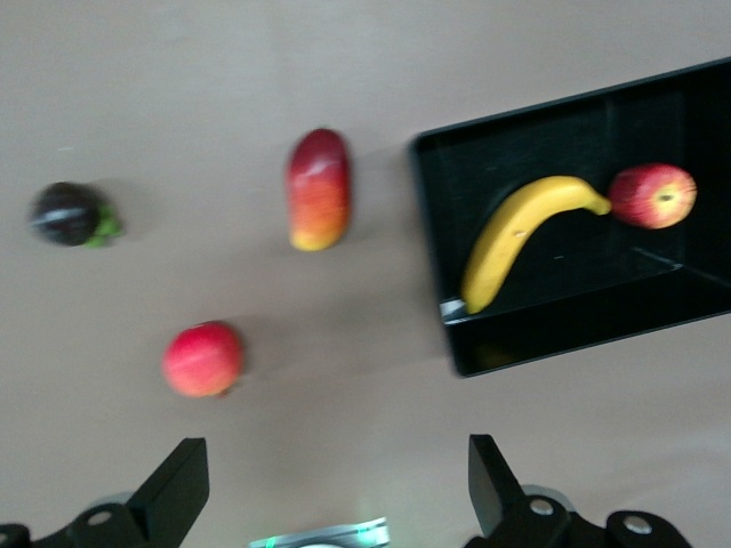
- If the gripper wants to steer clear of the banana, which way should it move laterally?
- Left
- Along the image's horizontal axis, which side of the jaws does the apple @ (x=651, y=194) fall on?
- Right
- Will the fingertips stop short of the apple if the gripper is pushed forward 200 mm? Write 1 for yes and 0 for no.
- 1
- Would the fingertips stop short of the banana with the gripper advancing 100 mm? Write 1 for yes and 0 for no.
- 1
